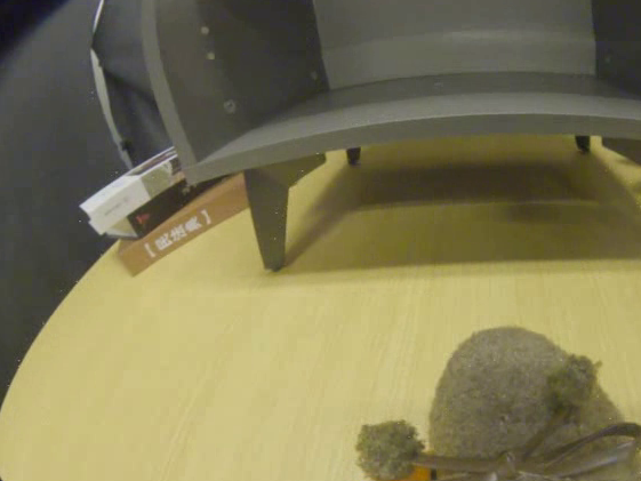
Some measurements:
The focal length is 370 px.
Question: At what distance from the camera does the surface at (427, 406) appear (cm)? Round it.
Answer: 17 cm

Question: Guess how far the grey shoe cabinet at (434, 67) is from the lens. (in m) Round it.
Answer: 0.43 m

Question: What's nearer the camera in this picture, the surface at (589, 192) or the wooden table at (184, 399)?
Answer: the wooden table at (184, 399)

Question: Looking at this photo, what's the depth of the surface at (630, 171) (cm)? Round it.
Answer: 34 cm

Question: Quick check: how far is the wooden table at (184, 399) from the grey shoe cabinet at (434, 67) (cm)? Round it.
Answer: 49 cm

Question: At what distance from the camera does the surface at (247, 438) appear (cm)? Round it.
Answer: 19 cm

